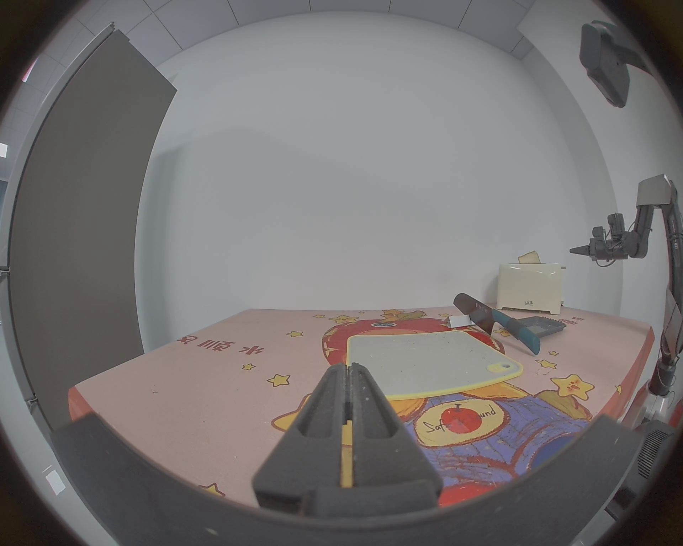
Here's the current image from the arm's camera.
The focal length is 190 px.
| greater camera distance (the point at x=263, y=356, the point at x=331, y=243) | The point at x=331, y=243 |
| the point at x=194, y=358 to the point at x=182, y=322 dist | 60.8 centimetres |
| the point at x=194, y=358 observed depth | 23.9 centimetres |
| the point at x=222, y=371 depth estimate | 21.7 centimetres |
